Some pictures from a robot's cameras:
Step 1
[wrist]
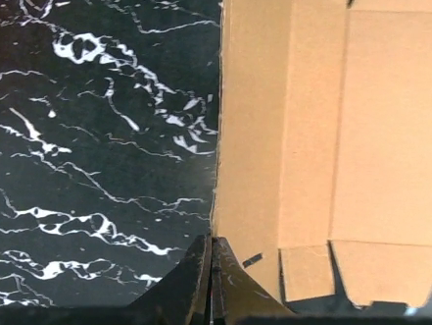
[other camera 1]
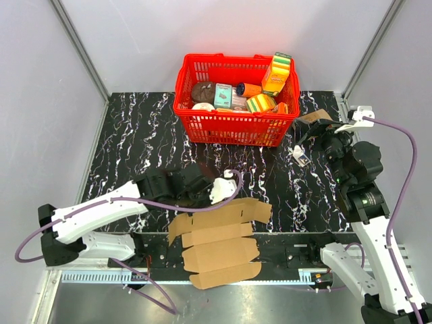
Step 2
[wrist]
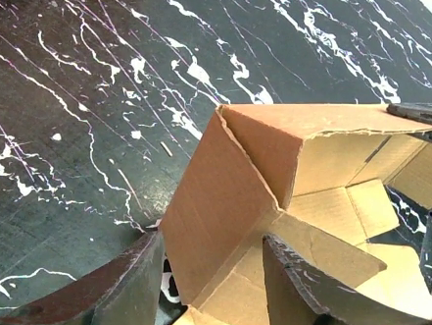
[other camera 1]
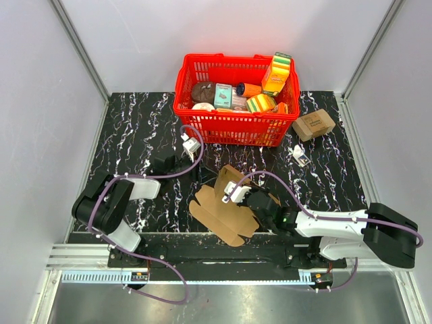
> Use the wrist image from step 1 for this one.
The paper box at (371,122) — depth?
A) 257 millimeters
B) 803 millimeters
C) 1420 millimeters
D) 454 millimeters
A)
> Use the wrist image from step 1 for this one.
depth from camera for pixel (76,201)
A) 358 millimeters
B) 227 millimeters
A)
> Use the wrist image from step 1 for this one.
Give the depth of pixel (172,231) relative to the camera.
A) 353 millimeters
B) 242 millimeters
A)
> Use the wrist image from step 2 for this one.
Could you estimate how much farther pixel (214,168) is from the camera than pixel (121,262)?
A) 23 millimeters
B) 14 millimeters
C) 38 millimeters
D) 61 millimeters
D)
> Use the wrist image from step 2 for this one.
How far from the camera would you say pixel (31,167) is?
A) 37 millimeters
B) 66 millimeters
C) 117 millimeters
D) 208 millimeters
D)
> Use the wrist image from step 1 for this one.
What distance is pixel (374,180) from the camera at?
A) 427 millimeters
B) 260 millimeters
B)
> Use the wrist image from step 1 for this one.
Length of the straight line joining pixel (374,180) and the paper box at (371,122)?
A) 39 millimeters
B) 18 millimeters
A)
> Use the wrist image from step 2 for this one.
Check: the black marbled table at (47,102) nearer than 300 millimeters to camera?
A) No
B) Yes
B)
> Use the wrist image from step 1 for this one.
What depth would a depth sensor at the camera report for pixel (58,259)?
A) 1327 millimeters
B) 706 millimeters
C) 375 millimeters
C)
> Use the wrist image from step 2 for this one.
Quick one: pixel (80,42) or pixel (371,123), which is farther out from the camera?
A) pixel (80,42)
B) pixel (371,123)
A)
